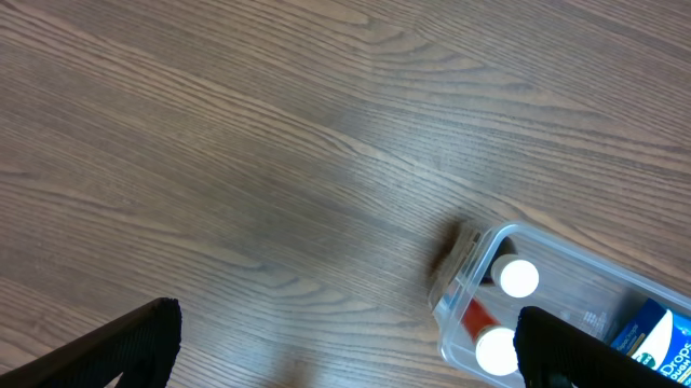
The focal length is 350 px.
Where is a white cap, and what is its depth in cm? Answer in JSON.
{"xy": [514, 271], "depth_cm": 26.4}
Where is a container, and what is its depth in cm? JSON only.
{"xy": [588, 291], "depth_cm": 38.5}
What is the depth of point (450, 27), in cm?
36.0
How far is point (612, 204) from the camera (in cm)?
37.8
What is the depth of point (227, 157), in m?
0.369
